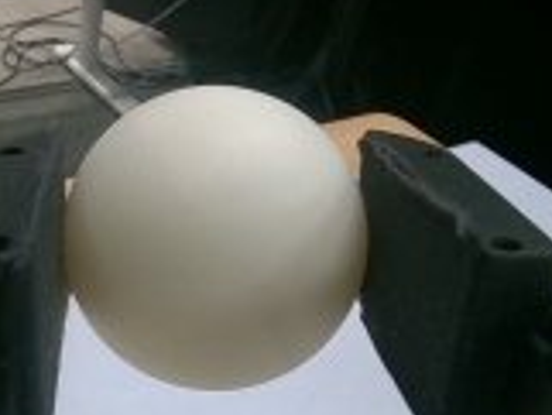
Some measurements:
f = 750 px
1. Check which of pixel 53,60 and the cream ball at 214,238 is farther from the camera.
Pixel 53,60.
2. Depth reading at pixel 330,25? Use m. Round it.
~1.7 m.
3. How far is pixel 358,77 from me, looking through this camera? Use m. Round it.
~1.7 m.
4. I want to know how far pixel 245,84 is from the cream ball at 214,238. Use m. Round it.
~2.0 m.
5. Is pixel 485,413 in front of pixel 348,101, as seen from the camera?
Yes.
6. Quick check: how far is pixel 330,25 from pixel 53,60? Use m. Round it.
~0.9 m.
